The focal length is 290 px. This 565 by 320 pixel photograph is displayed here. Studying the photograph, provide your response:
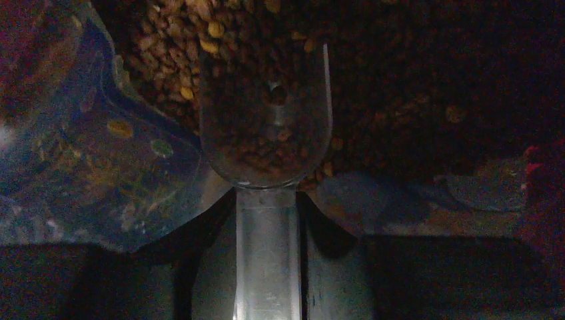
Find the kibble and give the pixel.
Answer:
[386,73]

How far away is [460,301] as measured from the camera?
0.096ft

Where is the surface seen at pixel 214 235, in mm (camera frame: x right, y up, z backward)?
(-19, -23, -84)

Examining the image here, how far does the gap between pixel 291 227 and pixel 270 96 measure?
5.7 cm

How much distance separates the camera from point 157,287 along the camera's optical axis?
0.051 m

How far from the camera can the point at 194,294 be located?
0.063 metres

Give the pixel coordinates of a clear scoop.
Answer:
(266, 127)

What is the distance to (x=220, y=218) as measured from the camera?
99mm

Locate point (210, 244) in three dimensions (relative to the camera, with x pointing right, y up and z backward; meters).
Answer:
(-0.019, -0.023, -0.078)

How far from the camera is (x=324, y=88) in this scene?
125 mm

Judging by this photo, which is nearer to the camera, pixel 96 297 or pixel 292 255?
pixel 96 297

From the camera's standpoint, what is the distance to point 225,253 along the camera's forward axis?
0.097m

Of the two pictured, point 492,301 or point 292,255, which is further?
point 292,255

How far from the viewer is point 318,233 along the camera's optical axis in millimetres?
86

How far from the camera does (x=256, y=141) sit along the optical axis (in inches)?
4.83

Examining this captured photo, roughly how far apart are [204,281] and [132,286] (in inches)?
1.18

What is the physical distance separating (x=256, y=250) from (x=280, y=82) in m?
0.073
